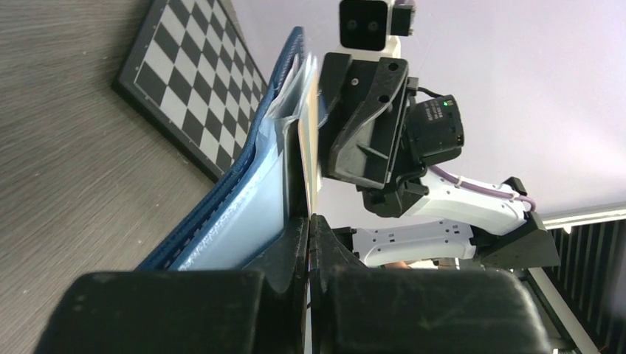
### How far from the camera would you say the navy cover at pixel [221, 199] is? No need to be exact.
roughly 100 millimetres

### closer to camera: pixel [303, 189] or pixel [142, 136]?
pixel [303, 189]

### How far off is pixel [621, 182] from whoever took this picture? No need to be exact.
roughly 789 millimetres

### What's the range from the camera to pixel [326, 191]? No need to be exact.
roughly 882 millimetres

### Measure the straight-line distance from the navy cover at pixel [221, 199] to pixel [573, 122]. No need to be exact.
roughly 898 millimetres

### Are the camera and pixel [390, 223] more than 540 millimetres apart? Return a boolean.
true

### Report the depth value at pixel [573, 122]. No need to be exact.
roughly 726 millimetres

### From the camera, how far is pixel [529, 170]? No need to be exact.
roughly 793 millimetres

